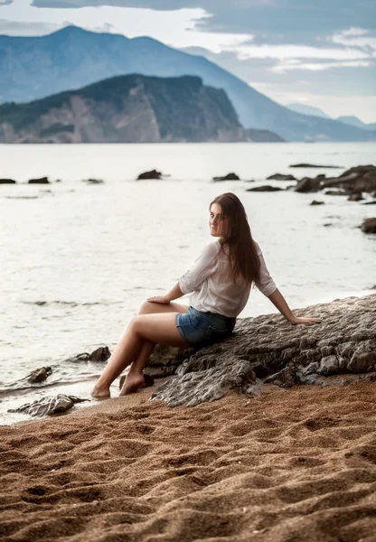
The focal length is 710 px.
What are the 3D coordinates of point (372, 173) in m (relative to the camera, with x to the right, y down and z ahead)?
(10.86, -5.71, 41.66)

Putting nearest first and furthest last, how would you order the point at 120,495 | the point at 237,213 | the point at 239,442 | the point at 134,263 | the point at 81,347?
the point at 120,495 → the point at 239,442 → the point at 237,213 → the point at 81,347 → the point at 134,263

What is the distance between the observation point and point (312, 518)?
10.0ft

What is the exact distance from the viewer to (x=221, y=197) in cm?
625

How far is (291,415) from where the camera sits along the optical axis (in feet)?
16.6

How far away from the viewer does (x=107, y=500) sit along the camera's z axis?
3.56 metres

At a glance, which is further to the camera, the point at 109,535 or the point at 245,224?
the point at 245,224

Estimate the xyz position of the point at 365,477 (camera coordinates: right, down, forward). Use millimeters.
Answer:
(886, 1031, 3537)

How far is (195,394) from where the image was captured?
6.00 m

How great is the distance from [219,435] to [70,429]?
3.86ft

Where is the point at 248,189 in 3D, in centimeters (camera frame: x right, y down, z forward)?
(368, -501, 4344)

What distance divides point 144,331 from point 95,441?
1943 mm

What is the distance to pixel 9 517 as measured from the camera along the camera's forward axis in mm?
3367

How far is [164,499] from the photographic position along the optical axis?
11.6 ft

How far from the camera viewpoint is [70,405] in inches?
265

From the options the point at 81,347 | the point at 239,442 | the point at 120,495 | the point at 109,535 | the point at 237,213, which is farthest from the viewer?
the point at 81,347

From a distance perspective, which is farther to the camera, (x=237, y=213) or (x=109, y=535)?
(x=237, y=213)

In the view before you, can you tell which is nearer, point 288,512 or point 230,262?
point 288,512

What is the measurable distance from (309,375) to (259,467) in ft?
7.90

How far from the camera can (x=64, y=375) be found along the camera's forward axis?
26.8ft

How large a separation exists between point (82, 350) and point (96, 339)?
0.58 m

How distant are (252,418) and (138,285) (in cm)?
892

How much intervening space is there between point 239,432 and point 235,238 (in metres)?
2.04
